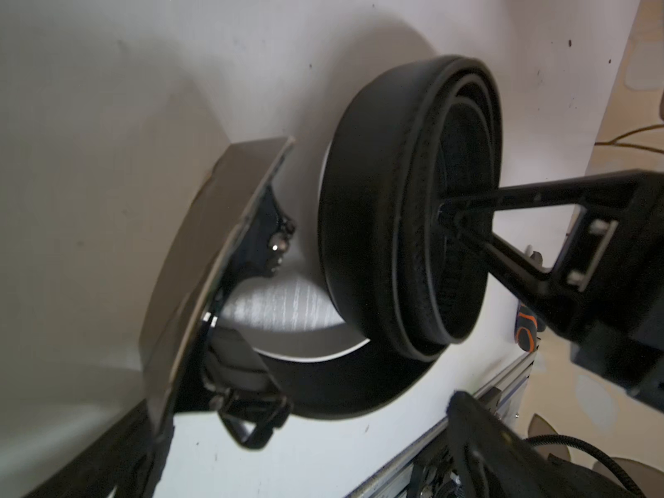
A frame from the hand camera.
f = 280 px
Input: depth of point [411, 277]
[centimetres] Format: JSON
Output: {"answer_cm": 9.4}
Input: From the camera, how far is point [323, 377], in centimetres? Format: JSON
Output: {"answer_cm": 12.5}
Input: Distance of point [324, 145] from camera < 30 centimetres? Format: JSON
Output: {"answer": true}
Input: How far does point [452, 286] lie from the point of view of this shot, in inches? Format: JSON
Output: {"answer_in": 6.6}
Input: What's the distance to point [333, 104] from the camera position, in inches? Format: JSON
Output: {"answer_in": 4.3}
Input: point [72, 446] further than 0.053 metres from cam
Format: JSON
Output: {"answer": true}
